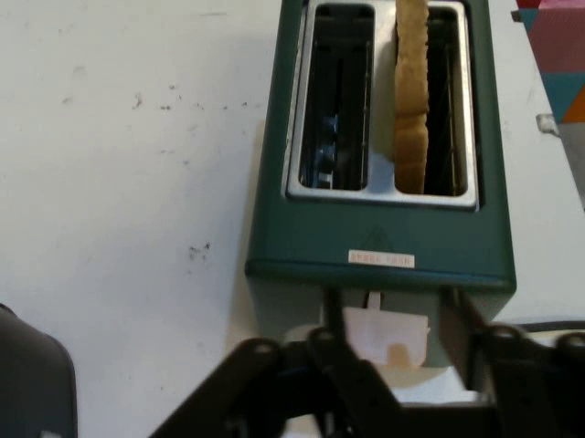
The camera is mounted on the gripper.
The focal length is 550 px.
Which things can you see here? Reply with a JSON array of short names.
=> ["green toaster", "slice of bread", "white tabletop", "black gripper", "dark rounded object", "black cable", "multicoloured surface"]
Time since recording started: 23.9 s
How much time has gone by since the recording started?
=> 23.9 s have gone by since the recording started.
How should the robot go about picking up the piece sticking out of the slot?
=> It should grip the slice of bread gently by its exposed top edge and lift it straight up so it doesn't crumble or catch on the slot.
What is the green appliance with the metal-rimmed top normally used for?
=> It is a toaster, normally used for browning slices of bread.
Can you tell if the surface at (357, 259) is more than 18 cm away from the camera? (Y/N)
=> Y
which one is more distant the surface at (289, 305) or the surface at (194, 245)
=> the surface at (194, 245)
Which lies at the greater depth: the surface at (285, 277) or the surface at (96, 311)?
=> the surface at (96, 311)
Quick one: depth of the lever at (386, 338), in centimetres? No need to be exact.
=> approx. 27 cm
